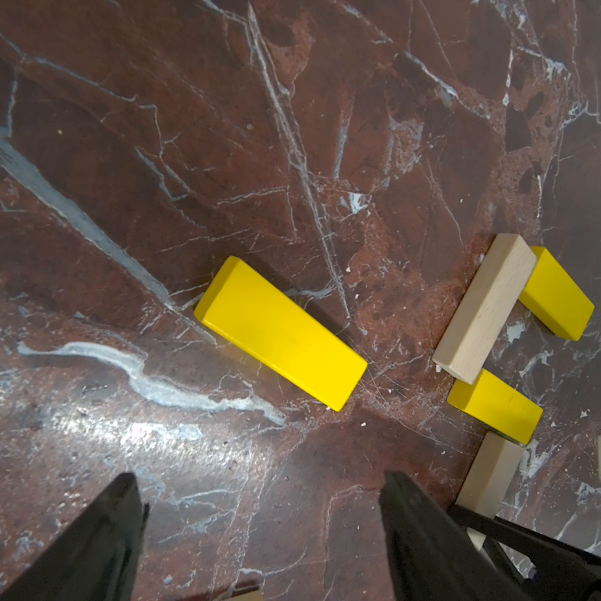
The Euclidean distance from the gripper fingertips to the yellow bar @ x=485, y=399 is 8 inches.
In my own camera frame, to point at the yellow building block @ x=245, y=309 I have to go up.
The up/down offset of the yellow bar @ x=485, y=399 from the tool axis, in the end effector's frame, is 3 inches down.
